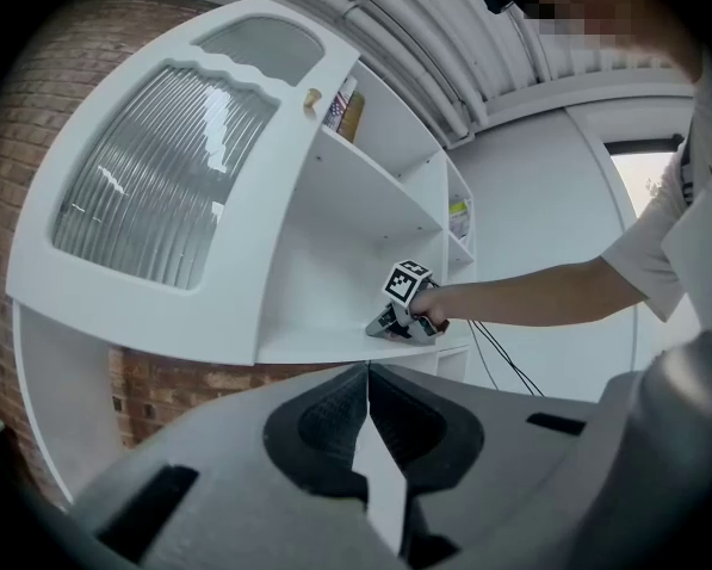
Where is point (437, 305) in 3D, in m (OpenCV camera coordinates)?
(0.155, 0.041, 0.324)

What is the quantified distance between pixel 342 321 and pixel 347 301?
0.061 metres

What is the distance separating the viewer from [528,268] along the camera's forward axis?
0.683 meters

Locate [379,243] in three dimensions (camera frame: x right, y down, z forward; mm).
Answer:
(82, -143, 610)

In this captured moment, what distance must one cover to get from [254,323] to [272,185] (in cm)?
13.9

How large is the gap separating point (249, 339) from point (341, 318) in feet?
1.230

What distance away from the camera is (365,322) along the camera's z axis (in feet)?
1.884

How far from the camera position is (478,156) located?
3.158ft

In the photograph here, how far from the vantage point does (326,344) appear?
0.911ft

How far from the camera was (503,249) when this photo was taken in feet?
2.610

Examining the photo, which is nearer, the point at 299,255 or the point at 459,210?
the point at 299,255

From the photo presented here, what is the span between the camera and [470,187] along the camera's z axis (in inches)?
39.26

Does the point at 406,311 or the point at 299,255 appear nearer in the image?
the point at 406,311

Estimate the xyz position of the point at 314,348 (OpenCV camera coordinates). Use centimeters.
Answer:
(-5.7, 8.7, 23.6)

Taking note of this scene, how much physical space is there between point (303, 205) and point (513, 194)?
1.160 m

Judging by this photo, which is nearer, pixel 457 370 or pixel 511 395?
pixel 511 395

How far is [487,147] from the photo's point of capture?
0.913 metres

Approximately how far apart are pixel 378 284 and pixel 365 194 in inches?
12.07

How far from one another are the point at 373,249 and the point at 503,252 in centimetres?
77.3

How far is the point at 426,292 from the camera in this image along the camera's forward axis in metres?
0.333

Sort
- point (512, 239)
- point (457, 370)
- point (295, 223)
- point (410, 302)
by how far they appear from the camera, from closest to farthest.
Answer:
point (410, 302)
point (295, 223)
point (457, 370)
point (512, 239)

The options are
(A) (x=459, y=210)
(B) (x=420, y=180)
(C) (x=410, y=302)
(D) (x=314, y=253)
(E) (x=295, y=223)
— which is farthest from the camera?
(A) (x=459, y=210)

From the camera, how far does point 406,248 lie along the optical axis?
0.531 metres
